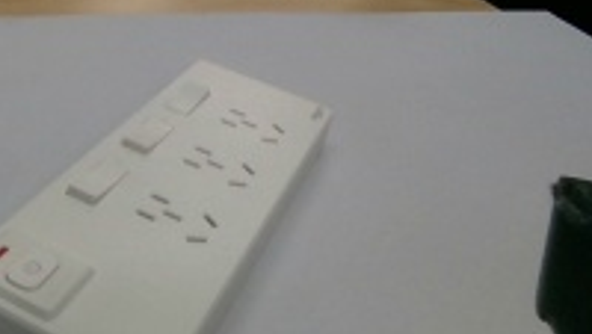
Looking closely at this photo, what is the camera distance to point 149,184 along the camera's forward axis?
0.889ft

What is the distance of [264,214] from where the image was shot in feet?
0.915

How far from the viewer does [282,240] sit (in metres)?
0.306

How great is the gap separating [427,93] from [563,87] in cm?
13.8

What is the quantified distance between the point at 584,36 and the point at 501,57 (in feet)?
0.486

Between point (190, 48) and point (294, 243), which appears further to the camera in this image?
point (190, 48)

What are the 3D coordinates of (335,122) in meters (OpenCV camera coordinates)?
(0.023, -0.028, 0.410)

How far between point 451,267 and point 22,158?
0.216 meters

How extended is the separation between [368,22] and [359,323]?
0.345 m

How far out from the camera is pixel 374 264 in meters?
0.311

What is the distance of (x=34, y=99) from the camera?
1.122 ft

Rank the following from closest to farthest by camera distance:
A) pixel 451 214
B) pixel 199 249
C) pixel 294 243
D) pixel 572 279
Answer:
pixel 572 279 < pixel 199 249 < pixel 294 243 < pixel 451 214

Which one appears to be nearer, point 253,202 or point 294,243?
point 253,202

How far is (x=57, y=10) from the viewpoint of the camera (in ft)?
1.573

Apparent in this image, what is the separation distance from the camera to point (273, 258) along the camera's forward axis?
0.294 metres

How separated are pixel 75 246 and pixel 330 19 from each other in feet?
1.204

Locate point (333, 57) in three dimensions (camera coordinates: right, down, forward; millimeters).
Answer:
(25, -81, 487)

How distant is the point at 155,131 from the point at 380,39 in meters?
0.285

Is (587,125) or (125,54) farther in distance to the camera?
(587,125)

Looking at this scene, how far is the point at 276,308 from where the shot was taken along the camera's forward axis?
0.271 meters

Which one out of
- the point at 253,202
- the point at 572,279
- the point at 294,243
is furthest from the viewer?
the point at 294,243

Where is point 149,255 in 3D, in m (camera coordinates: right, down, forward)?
(-0.056, 0.034, 0.238)

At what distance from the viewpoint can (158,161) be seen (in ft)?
0.937
